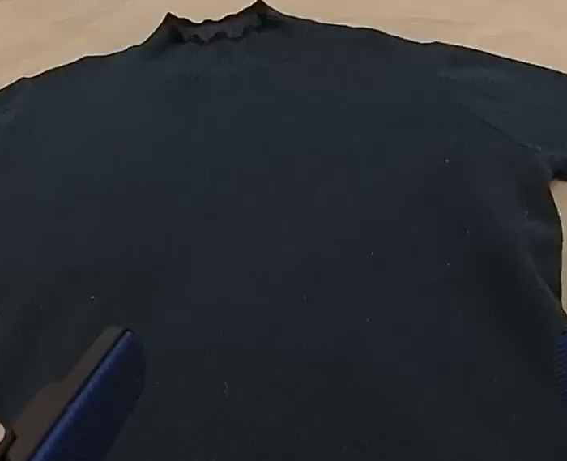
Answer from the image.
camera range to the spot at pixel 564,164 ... 30.6 centimeters
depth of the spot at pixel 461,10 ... 48.6 centimeters
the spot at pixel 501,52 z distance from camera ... 42.2 centimeters
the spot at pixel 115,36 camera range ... 49.7 centimeters
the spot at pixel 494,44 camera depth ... 43.3 centimeters
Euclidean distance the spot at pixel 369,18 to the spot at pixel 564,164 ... 27.1 centimeters
